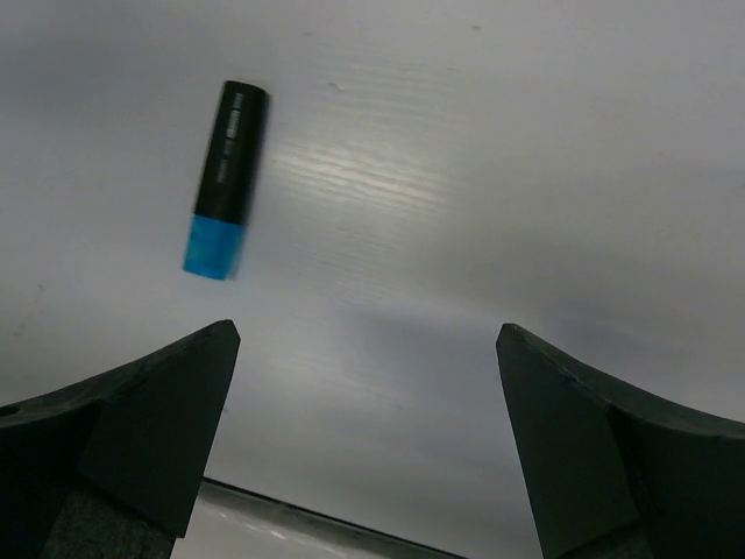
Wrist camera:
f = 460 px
Find the true width of the marker. (Unit: inches)
=> 1.0
Depth of the marker from the viewer, in inches?
=> 9.5
Tell me the actual length of the marker. (Unit: inches)
=> 4.1
